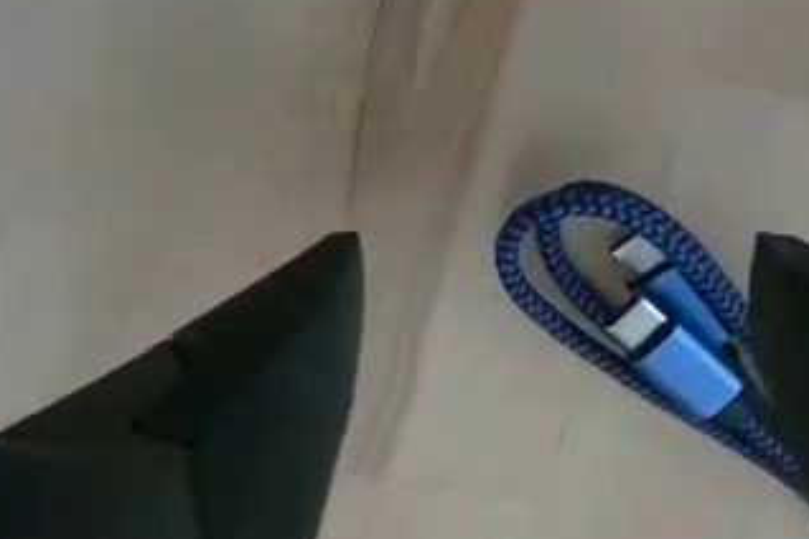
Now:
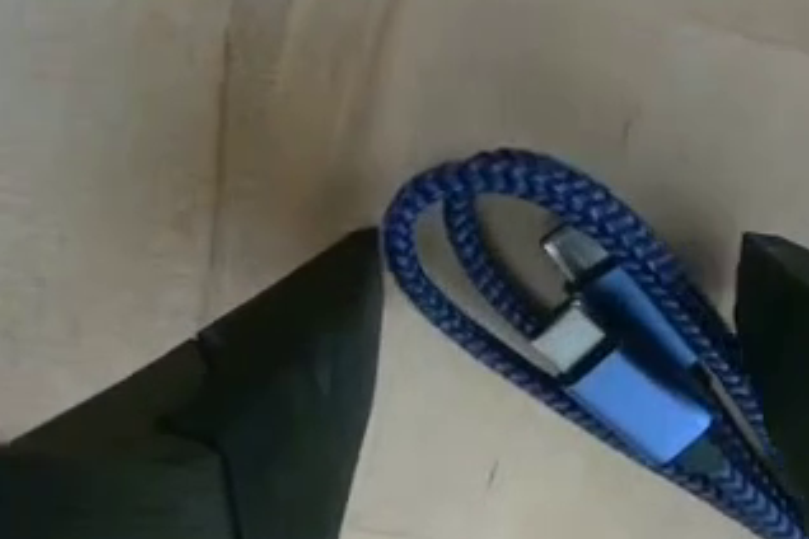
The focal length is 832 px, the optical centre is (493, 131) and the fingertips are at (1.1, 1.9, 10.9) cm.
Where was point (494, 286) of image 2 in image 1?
[573, 286]
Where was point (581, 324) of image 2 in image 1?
[645, 313]
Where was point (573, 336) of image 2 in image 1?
[639, 323]
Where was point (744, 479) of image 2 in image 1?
[765, 430]
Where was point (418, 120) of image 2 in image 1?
[513, 158]
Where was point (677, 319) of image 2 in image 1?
[718, 307]
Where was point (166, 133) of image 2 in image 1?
[309, 174]
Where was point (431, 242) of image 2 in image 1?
[529, 254]
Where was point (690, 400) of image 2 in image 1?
[727, 370]
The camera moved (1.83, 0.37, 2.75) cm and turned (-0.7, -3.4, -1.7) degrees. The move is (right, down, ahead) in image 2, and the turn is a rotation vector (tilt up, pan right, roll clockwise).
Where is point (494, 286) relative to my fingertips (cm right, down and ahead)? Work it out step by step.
Same point in image 1: (573, 286)
Lens distortion: small
Without the rotation = (573, 286) rotated by (0.7, 3.4, 1.7) degrees = (618, 280)
Parallax in x = 618 - 494 = 124 px
Pixels from centre = 618 - 493 = 125 px
Depth = (focal length × move right - pixels from centre × move ahead) / parallax = (832 × 1.83 - 125 × 2.75) / 124 = (1522.56 - 343.75) / 124 = 1178.81 / 124 = 9.5 cm
Right of the camera = (x - centre x) × depth / focal length = (494 - 493) × 9.5 / 832 = 0.0 cm
Down from the camera = (y - centre y) × depth / focal length = (286 - 131) × 9.5 / 832 = 1.8 cm
From the fingertips = (right, down, depth) - fingertips = (0.0, 1.8, 9.5) - (1.1, 1.9, 10.9) = (-1.1, -0.1, -1.4) cm
Between the fingers? yes
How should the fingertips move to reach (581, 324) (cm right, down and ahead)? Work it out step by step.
Same point in image 1: (645, 313)
Lens distortion: small
Without the rotation = (645, 313) rotated by (0.7, 3.4, 1.7) degrees = (691, 310)
Parallax in x = 691 - 581 = 110 px
Pixels from centre = 691 - 493 = 198 px
Depth = (focal length × move right - pixels from centre × move ahead) / parallax = (832 × 1.83 - 198 × 2.75) / 110 = (1522.56 - 544.5) / 110 = 978.06 / 110 = 8.9 cm
Right of the camera = (x - centre x) × depth / focal length = (581 - 493) × 8.9 / 832 = 0.9 cm
Down from the camera = (y - centre y) × depth / focal length = (324 - 131) × 8.9 / 832 = 2.1 cm
From the fingertips = (right, down, depth) - fingertips = (0.9, 2.1, 8.9) - (1.1, 1.9, 10.9) = (-0.2, 0.2, -2.0) cm
Between the fingers? yes
